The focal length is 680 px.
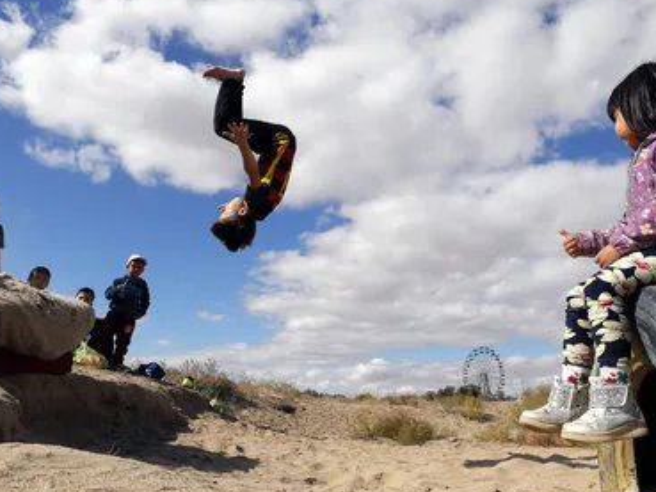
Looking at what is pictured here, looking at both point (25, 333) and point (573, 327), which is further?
point (25, 333)

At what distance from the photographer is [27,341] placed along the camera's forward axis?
6.51 metres

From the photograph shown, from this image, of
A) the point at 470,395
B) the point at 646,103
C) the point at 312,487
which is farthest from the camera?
the point at 470,395

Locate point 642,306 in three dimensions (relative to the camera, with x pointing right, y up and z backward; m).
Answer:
(1.34, -0.26, -2.83)

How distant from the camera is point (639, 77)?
320 centimetres

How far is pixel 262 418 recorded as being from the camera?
33.9 ft

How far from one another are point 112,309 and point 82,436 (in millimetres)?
3113

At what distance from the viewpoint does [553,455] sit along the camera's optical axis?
707 centimetres

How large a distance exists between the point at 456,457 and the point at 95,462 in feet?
15.7

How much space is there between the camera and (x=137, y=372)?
978cm

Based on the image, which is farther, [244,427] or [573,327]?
[244,427]

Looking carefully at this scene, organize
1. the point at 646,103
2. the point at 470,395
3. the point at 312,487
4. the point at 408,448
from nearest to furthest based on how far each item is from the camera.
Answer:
the point at 646,103 → the point at 312,487 → the point at 408,448 → the point at 470,395

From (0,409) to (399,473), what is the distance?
10.2 ft

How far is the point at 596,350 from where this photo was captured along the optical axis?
2.85 m

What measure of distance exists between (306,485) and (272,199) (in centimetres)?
227

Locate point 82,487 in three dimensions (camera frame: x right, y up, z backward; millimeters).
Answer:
(-952, -941, -2684)

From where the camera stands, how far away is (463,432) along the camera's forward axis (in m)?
11.3

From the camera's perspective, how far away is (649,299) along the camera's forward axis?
2789 millimetres

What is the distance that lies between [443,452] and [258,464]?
8.14 ft

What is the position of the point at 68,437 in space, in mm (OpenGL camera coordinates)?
(-2472, -1835, -6592)

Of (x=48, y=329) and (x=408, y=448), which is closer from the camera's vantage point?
(x=48, y=329)

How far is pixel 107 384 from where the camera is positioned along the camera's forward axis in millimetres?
7681

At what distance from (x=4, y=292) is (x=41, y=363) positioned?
0.87 m
